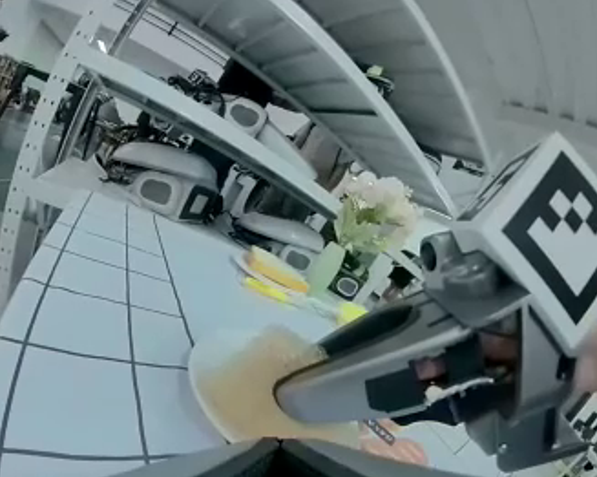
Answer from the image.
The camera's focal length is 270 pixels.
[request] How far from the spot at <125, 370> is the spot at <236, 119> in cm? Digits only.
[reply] 102
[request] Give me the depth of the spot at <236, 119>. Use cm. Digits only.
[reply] 101
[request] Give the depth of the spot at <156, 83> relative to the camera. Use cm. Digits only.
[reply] 65
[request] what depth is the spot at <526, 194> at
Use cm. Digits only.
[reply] 9
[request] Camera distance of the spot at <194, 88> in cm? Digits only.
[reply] 97
